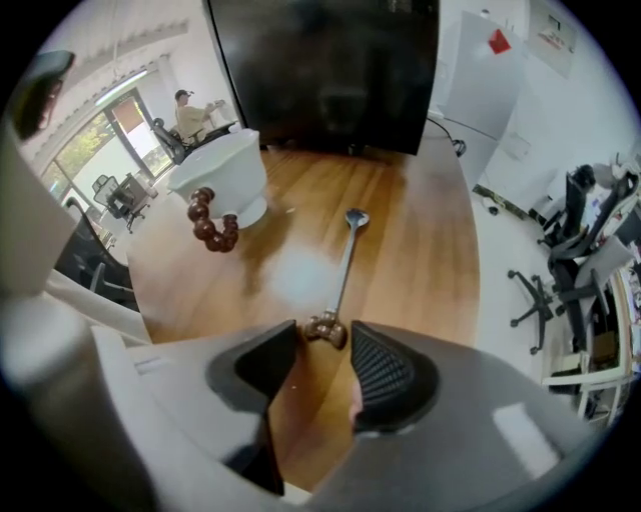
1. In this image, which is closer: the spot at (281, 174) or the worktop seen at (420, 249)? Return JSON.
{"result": "worktop seen at (420, 249)"}
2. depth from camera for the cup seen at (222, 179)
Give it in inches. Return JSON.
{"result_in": 4.0}
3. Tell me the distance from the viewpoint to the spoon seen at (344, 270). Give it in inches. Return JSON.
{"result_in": 4.9}
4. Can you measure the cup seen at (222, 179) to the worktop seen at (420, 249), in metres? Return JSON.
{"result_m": 0.185}
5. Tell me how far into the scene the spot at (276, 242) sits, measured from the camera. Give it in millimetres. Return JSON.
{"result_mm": 152}
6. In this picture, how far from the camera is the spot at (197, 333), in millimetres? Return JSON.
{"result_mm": 107}
